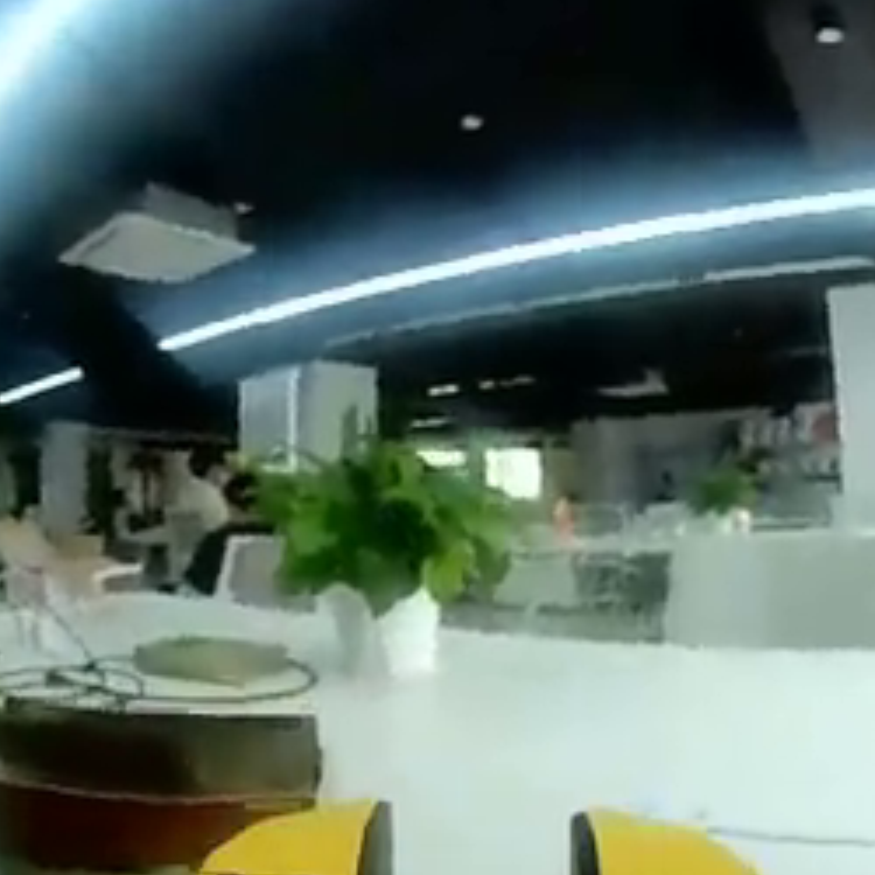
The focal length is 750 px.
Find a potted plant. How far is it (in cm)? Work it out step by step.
Location: (386, 537)
Edge pixels: (292, 587), (508, 527)
Apparent size = √((508 - 292)² + (587 - 527)²) = 224 px
True size ≈ 28.7 cm
Distance from the camera = focal length · true size / apparent size = 750 · 28.7 / 224 = 96.1 cm
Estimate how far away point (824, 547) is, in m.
1.12
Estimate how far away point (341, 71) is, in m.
2.79
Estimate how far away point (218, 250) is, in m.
3.98
